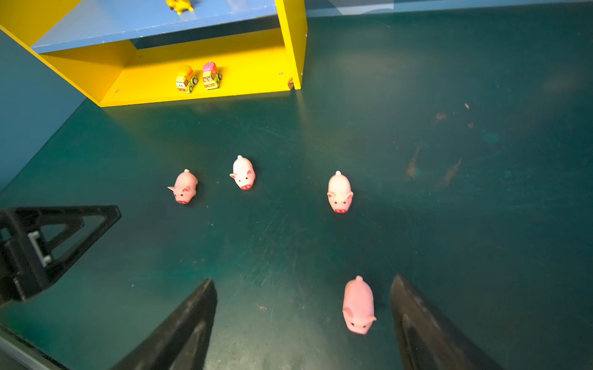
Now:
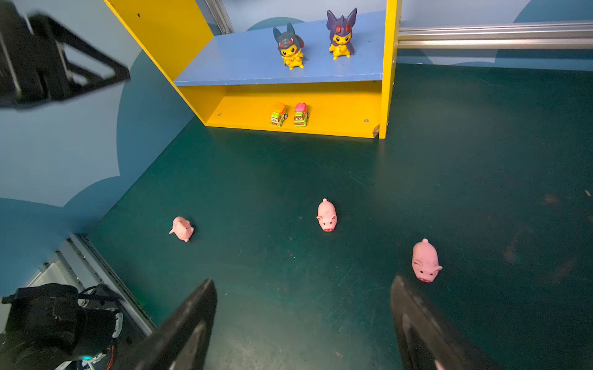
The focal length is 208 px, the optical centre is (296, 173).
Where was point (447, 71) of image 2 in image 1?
[353, 20]
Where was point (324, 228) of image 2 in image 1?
[241, 185]
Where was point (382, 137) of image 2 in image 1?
[297, 87]
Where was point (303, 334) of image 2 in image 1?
[224, 299]
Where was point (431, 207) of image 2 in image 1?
[345, 144]
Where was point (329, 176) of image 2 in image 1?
[246, 134]
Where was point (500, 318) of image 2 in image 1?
[406, 227]
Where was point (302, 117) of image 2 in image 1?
[212, 77]
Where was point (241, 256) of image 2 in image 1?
[151, 239]
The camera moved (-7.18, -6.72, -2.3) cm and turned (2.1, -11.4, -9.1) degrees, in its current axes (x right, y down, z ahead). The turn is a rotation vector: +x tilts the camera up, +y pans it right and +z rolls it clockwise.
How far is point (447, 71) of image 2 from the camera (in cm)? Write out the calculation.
In image 1: (353, 20)
Lens distortion: small, but non-square pixels can throw off triangulation
Depth by eye ≈ 49.5 cm
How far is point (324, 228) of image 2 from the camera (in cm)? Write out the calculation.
In image 1: (241, 185)
Lens distortion: small
With the camera's turn undone = (241, 185) rotated by (-2.1, 11.4, 9.1) degrees = (282, 187)
Parallax in x = 282 - 324 = -42 px
Pixels from centre = 282 - 296 = -14 px
Depth = (focal length × move right - pixels from centre × move ahead) / parallax = (208 × (-7.18) - (-14) × (-2.3)) / (-42) = (-1493.44 - 32.2) / (-42) = -1525.64 / (-42) = 36.3 cm
